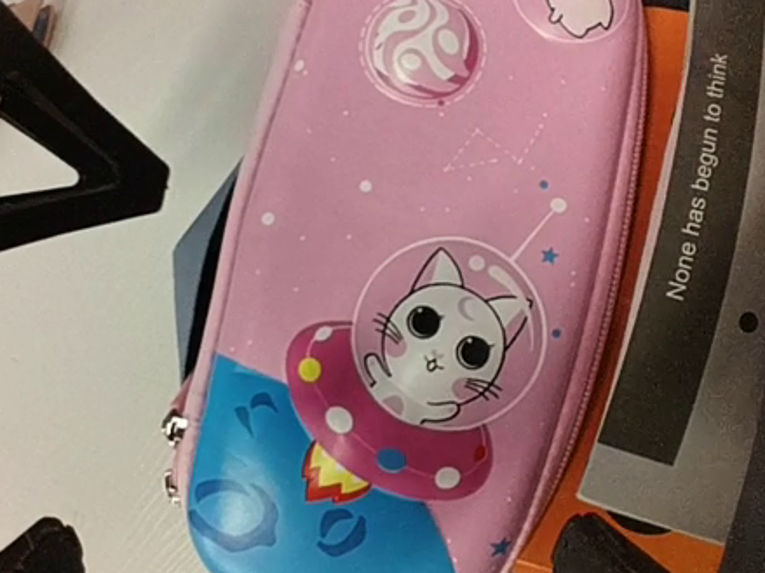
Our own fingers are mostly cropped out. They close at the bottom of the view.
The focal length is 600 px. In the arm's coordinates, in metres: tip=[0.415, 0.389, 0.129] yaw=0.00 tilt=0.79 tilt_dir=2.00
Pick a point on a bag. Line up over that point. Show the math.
Bag: pixel (384, 399)
Going straight down, the gripper lands at: (415, 500)
Offset right in the picture ≈ -0.006 m
Offset up in the picture ≈ 0.026 m
Picture right, in the arm's axes = (cos(yaw), sin(yaw)) = (cos(0.00), sin(0.00)) = (1.000, 0.000)
Picture up, in the arm's axes = (-sin(yaw), cos(yaw)) = (0.000, 1.000)
Move = offset right × picture right + offset up × picture up = -0.006 × (1.000, 0.000) + 0.026 × (0.000, 1.000) = (-0.006, 0.026) m
Goal = tip + move = (0.415, 0.389) + (-0.006, 0.026) = (0.409, 0.415) m
Distance to move = √((-0.006)² + 0.026²) = 0.027 m
Lined up before the move (within 0.02 m)? 0.027 ≥ 0.02, so no
